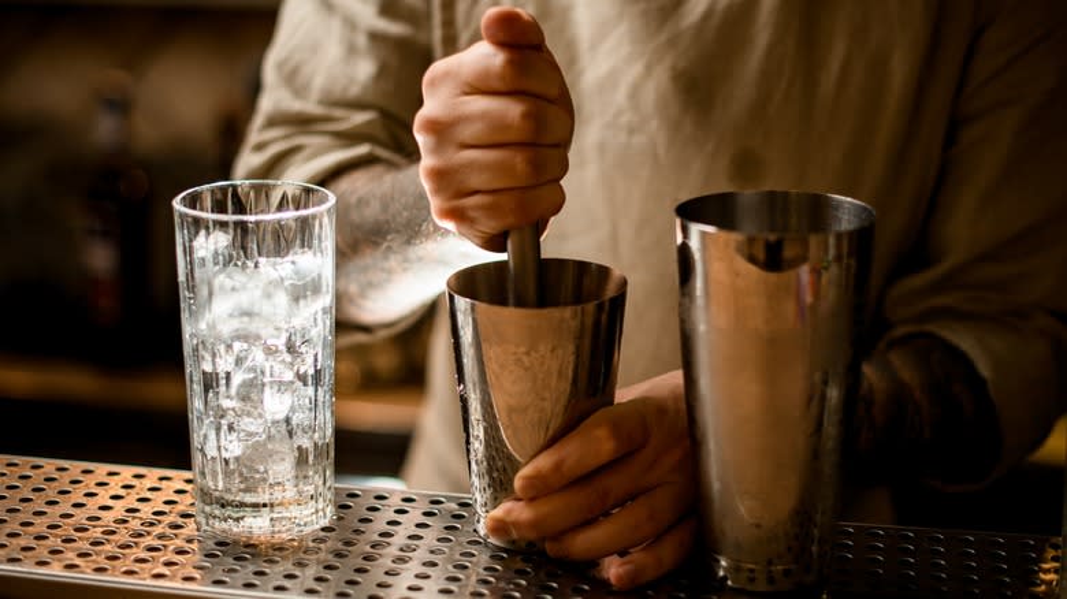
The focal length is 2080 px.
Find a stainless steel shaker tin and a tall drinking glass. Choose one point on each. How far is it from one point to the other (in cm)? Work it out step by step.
Stainless steel shaker tin: pixel (769, 372), depth ~ 91.0 cm
Tall drinking glass: pixel (259, 353), depth ~ 97.9 cm
Gap across the image ~ 23.3 cm
Depth gap = 97.9 - 91.0 = 6.9 cm
Total distance = sqrt(gap across the image**2 + depth gap**2) = sqrt(23.3**2 + 6.9**2) = 24.3 cm
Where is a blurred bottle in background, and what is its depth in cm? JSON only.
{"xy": [116, 233], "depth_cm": 212.5}
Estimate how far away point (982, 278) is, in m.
1.417
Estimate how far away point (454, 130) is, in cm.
107.3
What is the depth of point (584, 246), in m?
1.478
